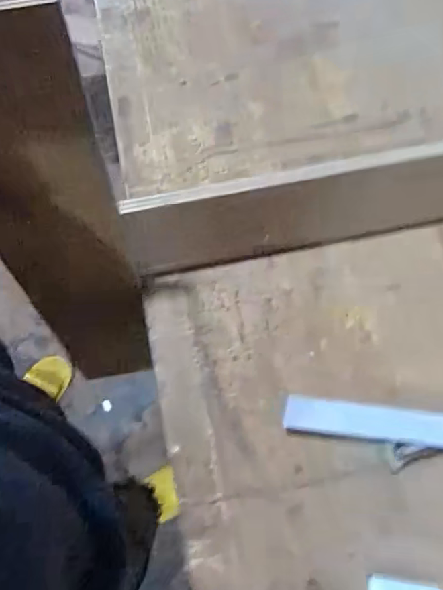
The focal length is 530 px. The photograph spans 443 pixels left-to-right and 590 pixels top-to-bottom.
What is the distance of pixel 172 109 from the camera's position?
2.560ft

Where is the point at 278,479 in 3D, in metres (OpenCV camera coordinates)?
(0.063, 0.209, 0.642)

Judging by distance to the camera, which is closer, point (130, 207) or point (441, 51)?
point (130, 207)

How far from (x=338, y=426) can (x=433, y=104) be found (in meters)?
0.498

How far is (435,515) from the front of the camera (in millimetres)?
644

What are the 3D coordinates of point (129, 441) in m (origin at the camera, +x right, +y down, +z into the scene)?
(-0.242, 0.376, 1.408)

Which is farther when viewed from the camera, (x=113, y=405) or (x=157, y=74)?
(x=113, y=405)

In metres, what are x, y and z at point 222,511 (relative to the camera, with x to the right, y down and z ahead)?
(-0.001, 0.241, 0.628)

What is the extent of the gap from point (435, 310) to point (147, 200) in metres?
0.384

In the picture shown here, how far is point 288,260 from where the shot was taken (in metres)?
0.711

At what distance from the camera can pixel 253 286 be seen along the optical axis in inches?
27.59

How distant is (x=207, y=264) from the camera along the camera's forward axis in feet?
2.302

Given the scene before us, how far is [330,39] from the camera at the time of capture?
2.801 ft

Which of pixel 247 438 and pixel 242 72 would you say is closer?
pixel 247 438

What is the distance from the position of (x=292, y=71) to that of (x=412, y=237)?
0.316m

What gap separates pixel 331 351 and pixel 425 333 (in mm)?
116

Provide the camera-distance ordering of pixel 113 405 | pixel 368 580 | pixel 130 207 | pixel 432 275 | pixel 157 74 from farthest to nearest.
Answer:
pixel 113 405 → pixel 157 74 → pixel 432 275 → pixel 368 580 → pixel 130 207

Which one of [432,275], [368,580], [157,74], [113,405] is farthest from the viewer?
[113,405]

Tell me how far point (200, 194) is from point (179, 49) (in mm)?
369

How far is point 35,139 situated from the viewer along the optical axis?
0.409 m

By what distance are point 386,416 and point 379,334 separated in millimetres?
107

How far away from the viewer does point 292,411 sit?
2.061ft

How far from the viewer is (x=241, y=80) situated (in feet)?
2.597
